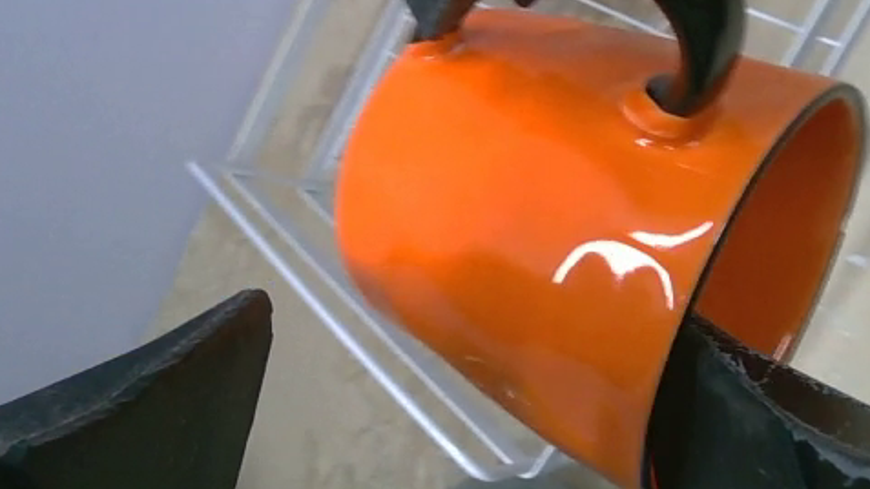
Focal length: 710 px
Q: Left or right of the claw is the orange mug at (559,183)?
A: right
